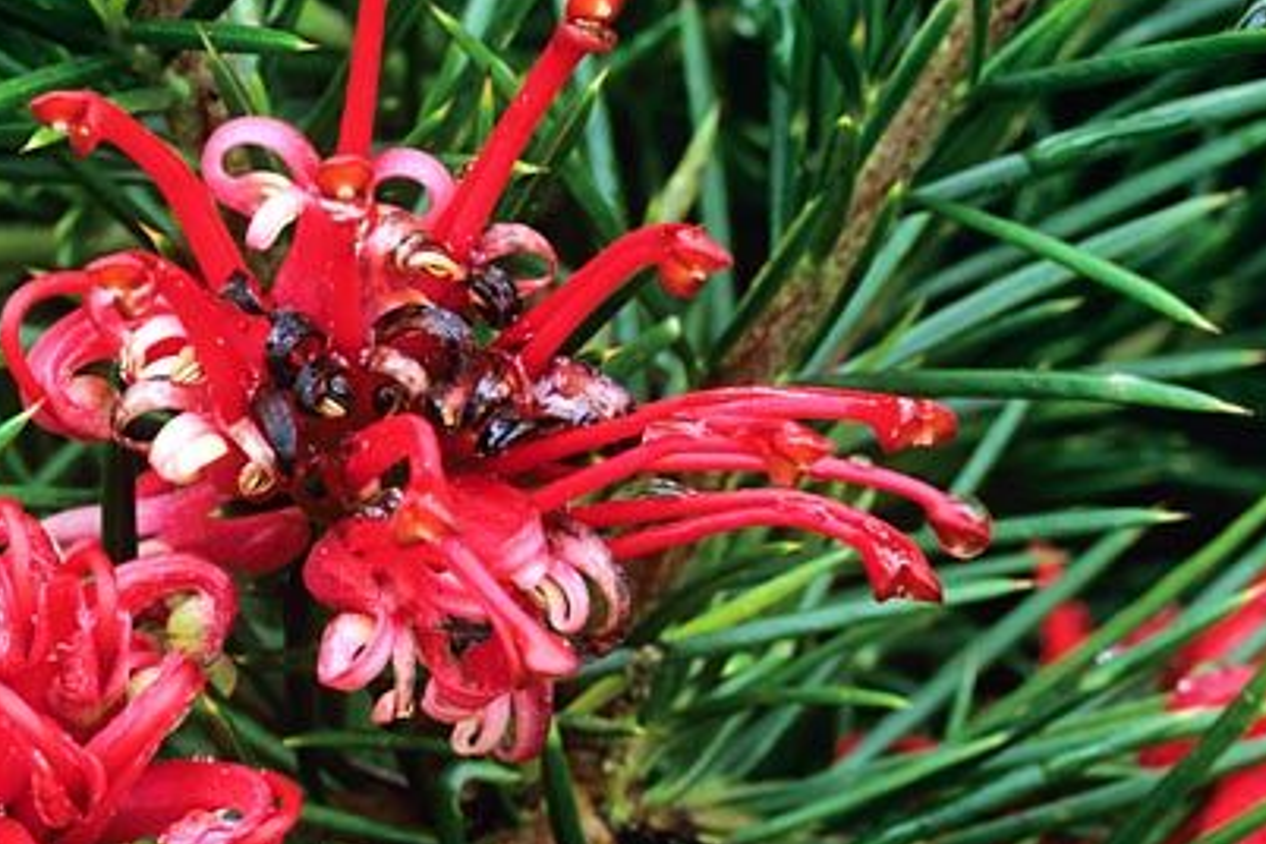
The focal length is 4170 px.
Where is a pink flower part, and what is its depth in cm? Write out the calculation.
Pixel: (436, 388)
Edges: (39, 114), (927, 596)
Size in pixels = √((927 − 39)² + (596 − 114)²) = 1010 px
Real size ≈ 5.2 cm
Depth = focal length × real size / size in pixels = 4170 × 5.2 / 1010 = 21.5 cm
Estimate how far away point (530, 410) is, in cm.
21.4
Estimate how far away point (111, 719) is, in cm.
20.7
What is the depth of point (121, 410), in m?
0.214
